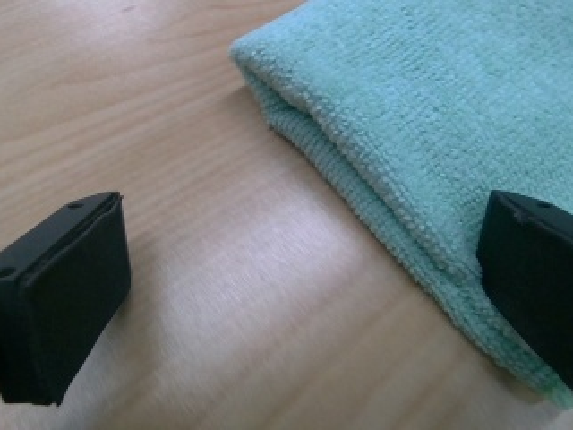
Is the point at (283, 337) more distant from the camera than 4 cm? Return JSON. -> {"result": true}
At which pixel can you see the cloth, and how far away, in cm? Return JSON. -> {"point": [471, 108], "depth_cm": 10.2}
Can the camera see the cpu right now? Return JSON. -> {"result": false}
